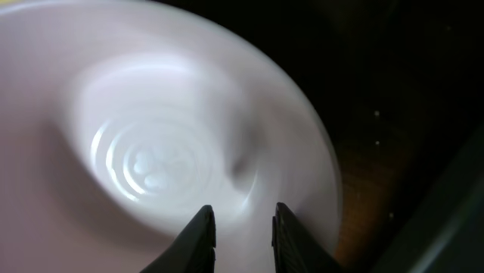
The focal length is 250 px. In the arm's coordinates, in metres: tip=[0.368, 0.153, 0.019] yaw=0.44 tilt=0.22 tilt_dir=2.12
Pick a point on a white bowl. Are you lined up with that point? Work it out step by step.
White bowl: at (152, 152)
Spot straight below the gripper: (241, 190)
Error right in the image ≈ -0.044 m
Error up in the image ≈ 0.020 m
Image right, in the arm's axes = (cos(yaw), sin(yaw)) = (cos(0.44), sin(0.44)) = (0.905, 0.426)
Image up, in the arm's axes = (-sin(yaw), cos(yaw)) = (-0.426, 0.905)
Move = error right × image right + error up × image up = -0.044 × (0.905, 0.426) + 0.020 × (-0.426, 0.905) = (-0.048, -0.001) m
Target = tip + move = (0.368, 0.153) + (-0.048, -0.001) = (0.320, 0.152) m
Distance to move = √((-0.048)² + (-0.001)²) = 0.048 m
Lined up (within 0.02 m)? 0.048 ≥ 0.02, so no
